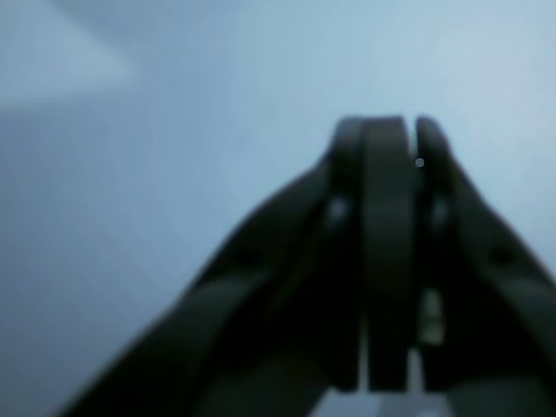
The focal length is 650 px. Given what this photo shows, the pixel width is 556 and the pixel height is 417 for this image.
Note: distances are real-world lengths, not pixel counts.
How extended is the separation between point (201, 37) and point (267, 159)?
0.06 m

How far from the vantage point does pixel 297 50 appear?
243mm

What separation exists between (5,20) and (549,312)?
0.34m

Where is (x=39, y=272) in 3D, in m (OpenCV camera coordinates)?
(-0.113, 0.031, 0.337)

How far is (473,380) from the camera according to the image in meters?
0.09

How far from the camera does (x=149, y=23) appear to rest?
11.37 inches

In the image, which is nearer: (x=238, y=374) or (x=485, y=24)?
(x=238, y=374)

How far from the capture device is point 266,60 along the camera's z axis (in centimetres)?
25.1

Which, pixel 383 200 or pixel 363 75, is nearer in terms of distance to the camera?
pixel 383 200

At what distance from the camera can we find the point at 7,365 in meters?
0.35

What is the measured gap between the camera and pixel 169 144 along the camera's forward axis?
283mm

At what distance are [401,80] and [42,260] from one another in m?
0.21

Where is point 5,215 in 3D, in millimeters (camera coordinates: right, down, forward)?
(-135, 3, 354)

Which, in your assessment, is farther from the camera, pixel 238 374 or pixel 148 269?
pixel 148 269

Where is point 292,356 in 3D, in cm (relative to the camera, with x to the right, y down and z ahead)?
(0.2, 2.1, 9.2)

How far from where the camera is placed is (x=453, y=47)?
0.671 ft

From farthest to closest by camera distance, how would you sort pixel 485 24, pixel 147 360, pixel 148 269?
pixel 148 269 > pixel 485 24 > pixel 147 360

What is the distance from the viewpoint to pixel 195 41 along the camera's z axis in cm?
27.3

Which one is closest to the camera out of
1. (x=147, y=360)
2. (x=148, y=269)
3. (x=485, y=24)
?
(x=147, y=360)

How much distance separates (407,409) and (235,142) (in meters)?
0.12

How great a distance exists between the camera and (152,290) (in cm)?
29.0

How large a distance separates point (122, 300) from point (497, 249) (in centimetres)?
23.9
